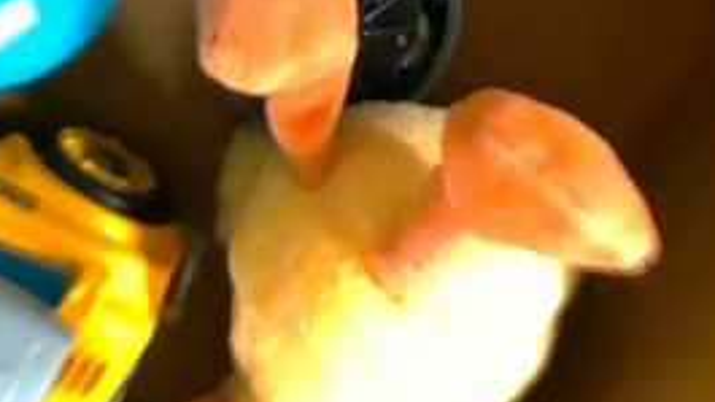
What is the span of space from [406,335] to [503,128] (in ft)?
0.15

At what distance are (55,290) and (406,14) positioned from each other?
0.09 metres

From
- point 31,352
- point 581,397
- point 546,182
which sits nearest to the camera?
point 546,182

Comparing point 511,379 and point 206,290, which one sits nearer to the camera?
point 511,379

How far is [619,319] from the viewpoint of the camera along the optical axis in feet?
0.62

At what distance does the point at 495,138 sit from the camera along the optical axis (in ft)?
0.40

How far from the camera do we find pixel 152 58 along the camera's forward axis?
0.19 metres

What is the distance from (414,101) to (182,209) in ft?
0.21

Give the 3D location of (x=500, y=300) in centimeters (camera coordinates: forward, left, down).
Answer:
(14.8, -2.4, 1.7)

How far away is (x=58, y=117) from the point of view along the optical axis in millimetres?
193

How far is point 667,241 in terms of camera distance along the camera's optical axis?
188mm

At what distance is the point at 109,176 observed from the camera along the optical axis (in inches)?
6.93

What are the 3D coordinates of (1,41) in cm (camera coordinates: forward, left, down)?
(13.6, 5.6, -2.5)

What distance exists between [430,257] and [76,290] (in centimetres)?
6.6

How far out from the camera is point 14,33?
0.14 m

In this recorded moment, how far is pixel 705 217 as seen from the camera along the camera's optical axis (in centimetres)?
18.1

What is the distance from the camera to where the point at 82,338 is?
164 mm

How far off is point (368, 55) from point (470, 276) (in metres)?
0.05

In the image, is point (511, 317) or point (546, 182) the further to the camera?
point (511, 317)

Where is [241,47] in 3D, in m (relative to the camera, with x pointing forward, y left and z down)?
(0.136, 0.018, -0.024)

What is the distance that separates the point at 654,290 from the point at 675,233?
0.043 ft

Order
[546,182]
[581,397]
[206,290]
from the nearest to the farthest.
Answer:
1. [546,182]
2. [581,397]
3. [206,290]
